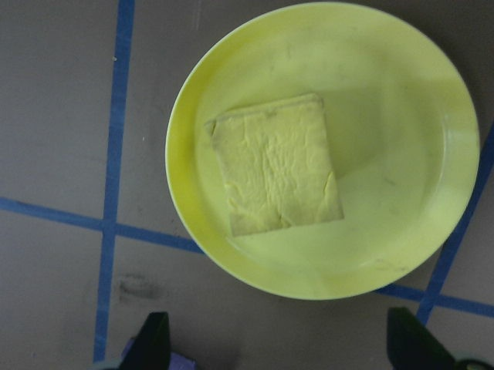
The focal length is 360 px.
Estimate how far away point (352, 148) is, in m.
0.226
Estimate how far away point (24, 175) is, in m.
0.255
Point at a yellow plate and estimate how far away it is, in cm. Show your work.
Pixel: (404, 131)
Edges: (166, 151), (478, 151)
Size in pixels = 478 − 166 = 312 px
Real size ≈ 18.3 cm
Depth = focal length × real size / size in pixels = 360 × 18.3 / 312 = 21.1 cm
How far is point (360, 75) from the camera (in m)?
0.212
